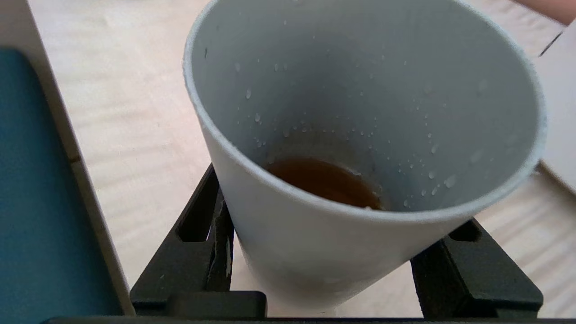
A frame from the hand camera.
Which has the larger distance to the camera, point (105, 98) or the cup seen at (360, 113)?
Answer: point (105, 98)
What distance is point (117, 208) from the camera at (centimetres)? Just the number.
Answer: 16.8
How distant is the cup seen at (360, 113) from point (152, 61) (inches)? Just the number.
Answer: 9.0
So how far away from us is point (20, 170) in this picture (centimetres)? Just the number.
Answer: 50.3
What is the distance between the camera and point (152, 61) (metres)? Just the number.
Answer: 0.262
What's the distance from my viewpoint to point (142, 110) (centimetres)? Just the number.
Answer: 22.2
